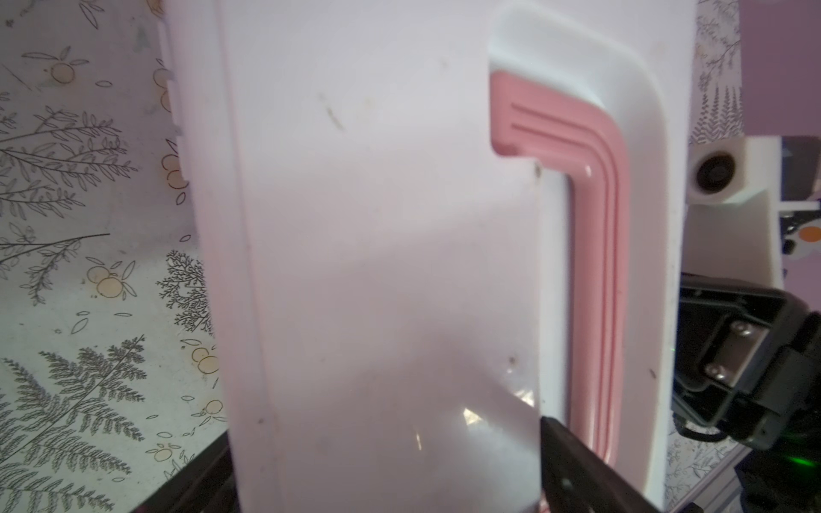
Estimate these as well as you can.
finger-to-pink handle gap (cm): 9.4
